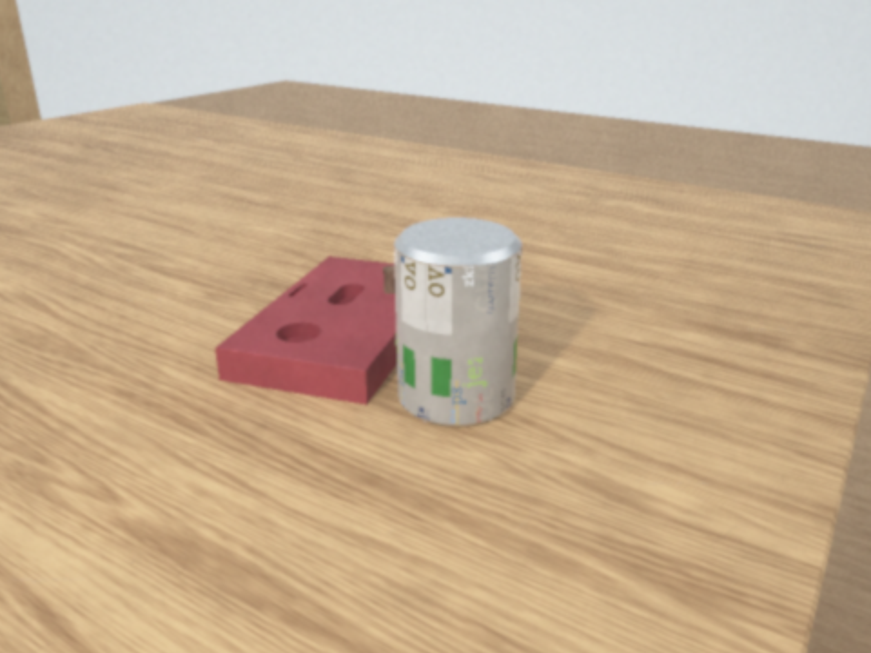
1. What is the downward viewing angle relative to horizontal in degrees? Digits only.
26
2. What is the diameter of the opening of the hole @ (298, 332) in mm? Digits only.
30
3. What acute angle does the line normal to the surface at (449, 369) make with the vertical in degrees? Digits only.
90
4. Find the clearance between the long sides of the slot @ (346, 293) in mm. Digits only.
19
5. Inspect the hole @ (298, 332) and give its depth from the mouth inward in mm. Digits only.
11
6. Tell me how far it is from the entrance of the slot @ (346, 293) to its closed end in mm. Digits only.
11
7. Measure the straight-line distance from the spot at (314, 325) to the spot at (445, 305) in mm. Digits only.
142
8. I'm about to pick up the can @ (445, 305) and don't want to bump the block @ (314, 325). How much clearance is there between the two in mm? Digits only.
14
